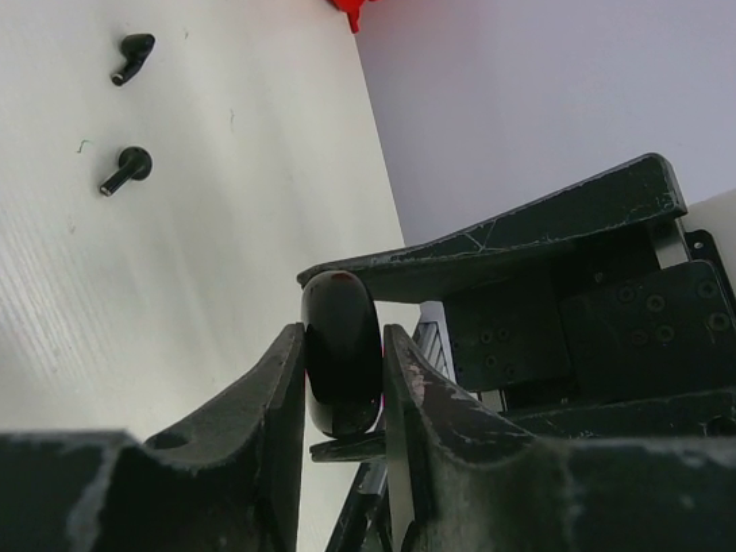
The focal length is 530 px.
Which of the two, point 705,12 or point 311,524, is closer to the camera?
point 311,524

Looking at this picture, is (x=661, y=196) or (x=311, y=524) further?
(x=311, y=524)

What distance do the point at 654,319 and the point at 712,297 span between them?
0.055 ft

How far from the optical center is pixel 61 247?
0.678 feet

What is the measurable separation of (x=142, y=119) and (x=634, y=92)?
61.5cm

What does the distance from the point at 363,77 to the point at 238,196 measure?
0.451 m

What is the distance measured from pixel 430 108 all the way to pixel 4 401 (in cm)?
64.5

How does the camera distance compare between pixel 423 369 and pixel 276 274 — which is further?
pixel 276 274

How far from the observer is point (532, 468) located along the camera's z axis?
0.129ft

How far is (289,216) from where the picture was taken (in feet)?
1.342

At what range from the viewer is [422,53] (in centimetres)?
69.9

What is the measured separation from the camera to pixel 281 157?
0.411m

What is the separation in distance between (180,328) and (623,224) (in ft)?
0.684

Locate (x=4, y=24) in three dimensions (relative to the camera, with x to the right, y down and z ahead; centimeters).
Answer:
(-14.1, -9.7, 19.5)

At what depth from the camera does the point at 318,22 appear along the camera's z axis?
0.538 metres

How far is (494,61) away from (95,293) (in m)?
0.613

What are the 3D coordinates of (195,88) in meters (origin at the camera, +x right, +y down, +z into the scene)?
(-0.104, -0.113, 0.311)

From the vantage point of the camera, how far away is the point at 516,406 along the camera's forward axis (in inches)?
7.92

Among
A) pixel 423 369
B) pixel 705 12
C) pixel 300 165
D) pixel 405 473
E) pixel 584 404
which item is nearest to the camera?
pixel 405 473

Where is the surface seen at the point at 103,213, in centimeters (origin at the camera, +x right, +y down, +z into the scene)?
(-11.8, -2.8, 23.0)

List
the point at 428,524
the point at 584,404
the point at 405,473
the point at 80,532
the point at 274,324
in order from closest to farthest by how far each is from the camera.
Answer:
the point at 80,532
the point at 428,524
the point at 405,473
the point at 584,404
the point at 274,324

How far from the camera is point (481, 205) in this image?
754 millimetres

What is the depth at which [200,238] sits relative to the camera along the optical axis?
0.296m
